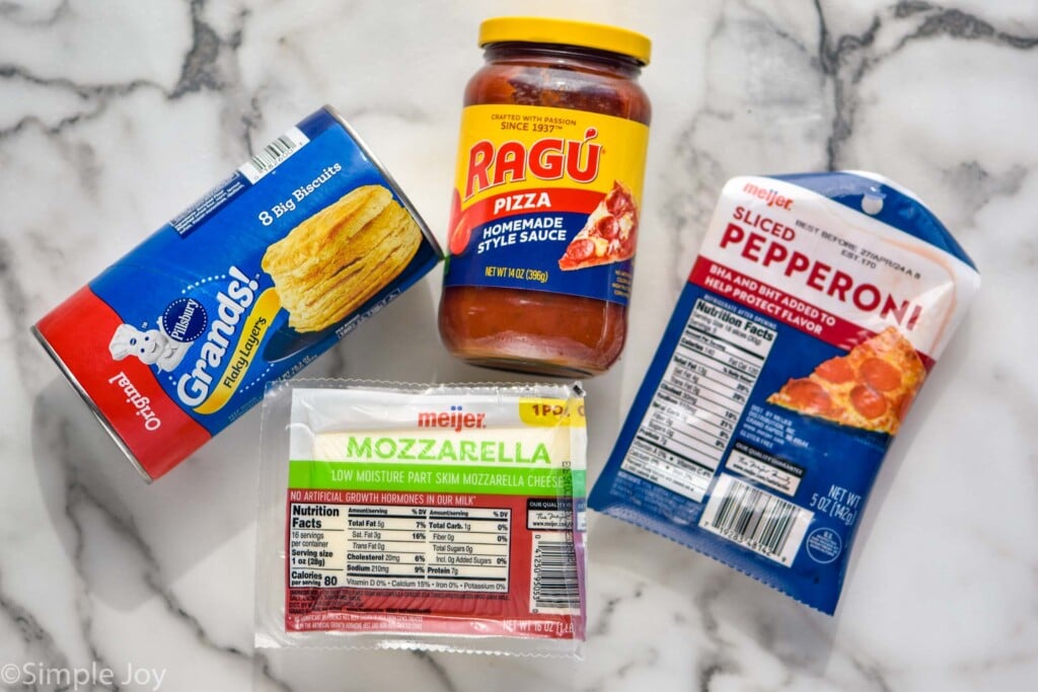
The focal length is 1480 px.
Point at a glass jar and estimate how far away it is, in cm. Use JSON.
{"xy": [548, 199], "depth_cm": 60.4}
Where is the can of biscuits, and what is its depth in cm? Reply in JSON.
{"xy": [238, 293], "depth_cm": 59.5}
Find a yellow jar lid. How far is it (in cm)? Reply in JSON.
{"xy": [565, 35], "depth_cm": 59.3}
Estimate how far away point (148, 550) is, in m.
0.671
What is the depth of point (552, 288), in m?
0.605
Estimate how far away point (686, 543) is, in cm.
65.6
